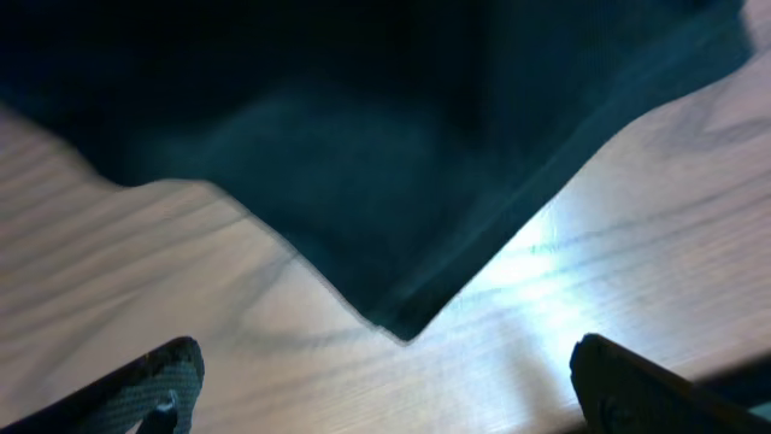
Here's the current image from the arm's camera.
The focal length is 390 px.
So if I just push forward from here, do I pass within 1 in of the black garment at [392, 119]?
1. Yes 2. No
2
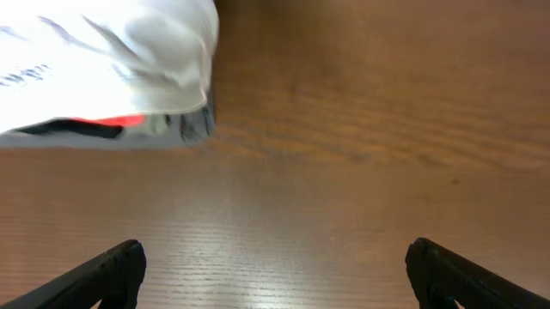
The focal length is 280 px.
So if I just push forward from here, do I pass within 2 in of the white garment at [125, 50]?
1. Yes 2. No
2
